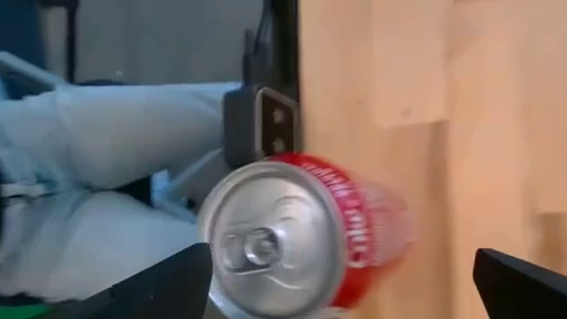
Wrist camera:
<question>Determine if the red canned beverage @ column 305, row 226 is positioned left of the end effector.</question>
<answer>Yes</answer>
<question>How far to go forward till I'm level with the red canned beverage @ column 305, row 226 in mm? Just the number.</question>
<answer>8</answer>
<question>How far above or below the gripper's pointing line does the red canned beverage @ column 305, row 226 sit in the in-hand camera in mm?</question>
<answer>up 8</answer>
